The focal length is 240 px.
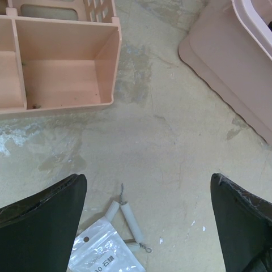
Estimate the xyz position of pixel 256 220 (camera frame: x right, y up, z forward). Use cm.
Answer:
(4.0, -2.8, 7.6)

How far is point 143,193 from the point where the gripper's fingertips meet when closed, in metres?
0.169

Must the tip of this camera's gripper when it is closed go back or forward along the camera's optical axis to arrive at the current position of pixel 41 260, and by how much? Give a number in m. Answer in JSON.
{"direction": "back", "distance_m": 0.053}

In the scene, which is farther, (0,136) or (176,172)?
(176,172)

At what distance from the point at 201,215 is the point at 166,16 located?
29.0 centimetres

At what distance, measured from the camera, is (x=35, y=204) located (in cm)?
9.7

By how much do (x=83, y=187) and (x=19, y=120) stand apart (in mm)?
154

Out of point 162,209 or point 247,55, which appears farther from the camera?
point 162,209

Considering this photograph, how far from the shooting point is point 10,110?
22.2 centimetres

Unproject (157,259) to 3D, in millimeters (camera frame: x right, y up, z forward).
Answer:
(29, -161, 312)

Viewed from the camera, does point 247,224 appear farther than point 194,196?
No

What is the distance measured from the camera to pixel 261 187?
0.395 metres

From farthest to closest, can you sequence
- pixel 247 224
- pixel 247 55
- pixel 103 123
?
1. pixel 103 123
2. pixel 247 55
3. pixel 247 224

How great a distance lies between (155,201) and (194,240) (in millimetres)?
88

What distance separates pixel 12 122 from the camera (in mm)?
261

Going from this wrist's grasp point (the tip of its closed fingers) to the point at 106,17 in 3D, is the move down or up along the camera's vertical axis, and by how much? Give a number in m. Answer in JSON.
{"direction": "up", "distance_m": 0.137}

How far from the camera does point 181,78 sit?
346 mm

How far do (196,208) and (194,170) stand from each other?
5.3 centimetres

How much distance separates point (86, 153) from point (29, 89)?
0.297 ft

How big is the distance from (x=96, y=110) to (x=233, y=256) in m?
0.224

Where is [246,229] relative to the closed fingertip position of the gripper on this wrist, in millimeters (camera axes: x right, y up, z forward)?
(33, -7, -64)

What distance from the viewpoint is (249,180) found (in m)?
0.385

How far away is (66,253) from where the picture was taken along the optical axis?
120 millimetres

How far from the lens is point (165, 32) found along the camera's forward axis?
1.117ft

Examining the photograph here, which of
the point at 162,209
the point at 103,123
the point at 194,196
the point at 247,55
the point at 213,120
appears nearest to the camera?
the point at 247,55

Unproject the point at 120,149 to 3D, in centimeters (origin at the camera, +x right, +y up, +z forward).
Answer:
(-1.8, -1.6, 30.3)

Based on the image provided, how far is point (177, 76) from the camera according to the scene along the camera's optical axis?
1.126ft
